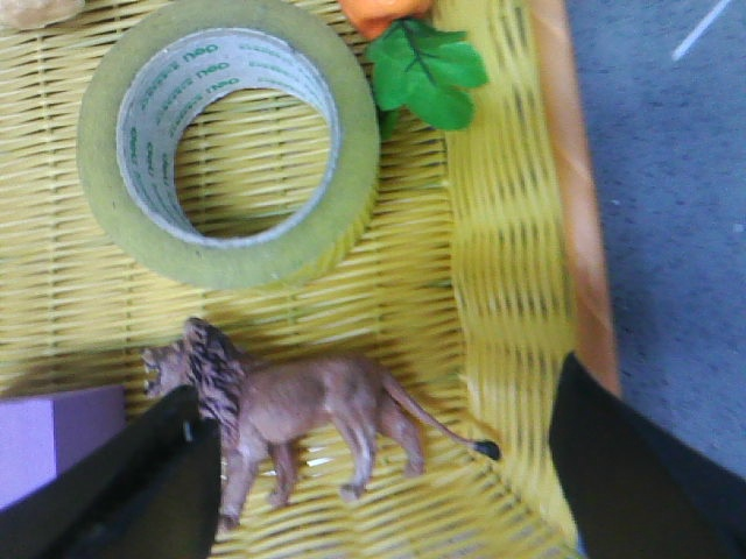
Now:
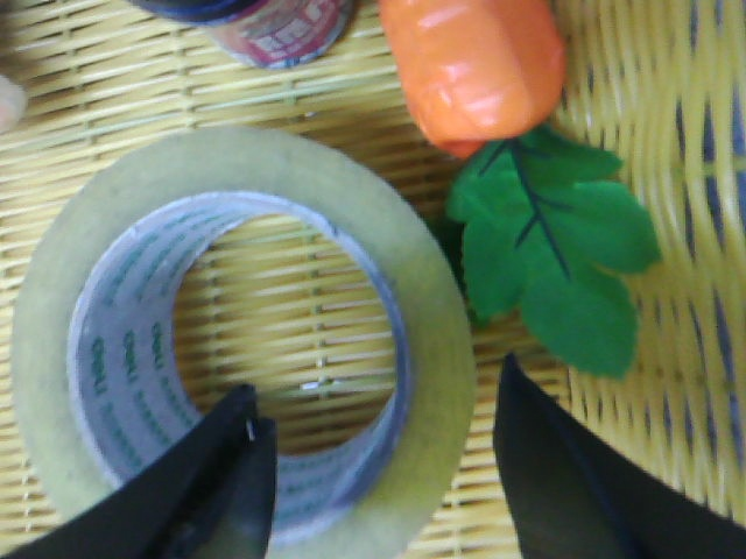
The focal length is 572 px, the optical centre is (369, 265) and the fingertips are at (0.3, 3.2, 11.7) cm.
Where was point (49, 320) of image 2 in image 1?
[106, 105]
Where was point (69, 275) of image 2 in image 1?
[121, 77]
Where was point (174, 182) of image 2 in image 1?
[193, 21]
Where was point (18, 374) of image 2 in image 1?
[82, 139]
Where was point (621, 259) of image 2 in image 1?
[466, 80]
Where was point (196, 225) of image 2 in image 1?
[200, 72]
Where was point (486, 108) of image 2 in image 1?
out of view
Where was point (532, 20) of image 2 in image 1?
out of view
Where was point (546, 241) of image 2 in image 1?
[422, 70]
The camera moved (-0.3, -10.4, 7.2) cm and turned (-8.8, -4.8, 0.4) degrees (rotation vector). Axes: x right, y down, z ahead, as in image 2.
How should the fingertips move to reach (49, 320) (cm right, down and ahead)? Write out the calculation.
Same point in image 1: (106, 105)
Lens distortion: small
Corrected for the turn = (106, 105) rotated by (8.8, 4.8, -0.4) degrees = (148, 15)
Disparity in y = 15 − 320 = -305 px
Pixels from centre = 15 − 265 = -250 px
Depth = (focal length × move down − pixels from centre × move ahead) / disparity = (572 × (-10.4) − (-250) × 7.2) / (-305) = (-5948.8 − (-1800)) / (-305) = -4148.8 / (-305) = 13.6 cm
Right of the camera = (x − centre x) × depth / focal length = (49 − 369) × 13.6 / 572 = -7.6 cm
Down from the camera = (y − centre y) × depth / focal length = (320 − 265) × 13.6 / 572 = 1.3 cm
Offset = (right, down, depth) − fingertips = (-7.6, 1.3, 13.6) − (0.3, 3.2, 11.7) = (-7.9, -1.9, 1.9) cm
If I closed now, would that point be between the fingertips? no
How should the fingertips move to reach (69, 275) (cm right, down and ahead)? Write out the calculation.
Same point in image 1: (121, 77)
Lens distortion: small
Corrected for the turn = (121, 77) rotated by (8.8, 4.8, -0.4) degrees = (161, -16)
Disparity in y = -16 − 275 = -291 px
Pixels from centre = -16 − 265 = -281 px
Depth = (focal length × move down − pixels from centre × move ahead) / disparity = (572 × (-10.4) − (-281) × 7.2) / (-291) = (-5948.8 − (-2023.2)) / (-291) = -3925.6 / (-291) = 13.5 cm
Right of the camera = (x − centre x) × depth / focal length = (69 − 369) × 13.5 / 572 = -7.1 cm
Down from the camera = (y − centre y) × depth / focal length = (275 − 265) × 13.5 / 572 = 0.2 cm
Offset = (right, down, depth) − fingertips = (-7.1, 0.2, 13.5) − (0.3, 3.2, 11.7) = (-7.4, -3.0, 1.8) cm
If I closed now, would that point be between the fingertips? no
